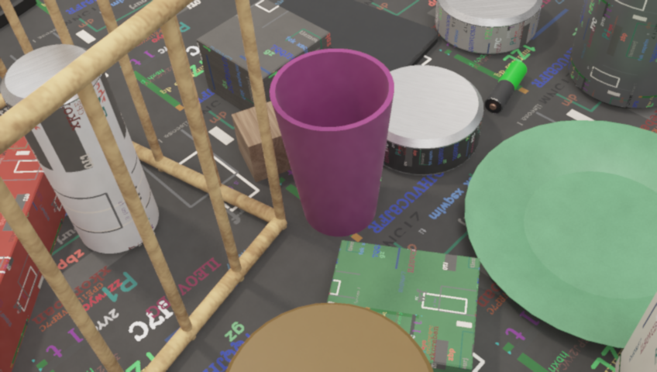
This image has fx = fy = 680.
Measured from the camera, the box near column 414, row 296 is 15 inches away.
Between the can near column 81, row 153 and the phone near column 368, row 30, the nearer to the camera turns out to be the can.
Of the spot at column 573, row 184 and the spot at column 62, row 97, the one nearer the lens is the spot at column 62, row 97.
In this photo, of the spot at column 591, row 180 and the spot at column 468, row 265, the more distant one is the spot at column 591, row 180.
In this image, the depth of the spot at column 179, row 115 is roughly 21 inches.
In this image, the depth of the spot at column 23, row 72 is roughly 14 inches.
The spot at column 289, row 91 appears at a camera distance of 16 inches.
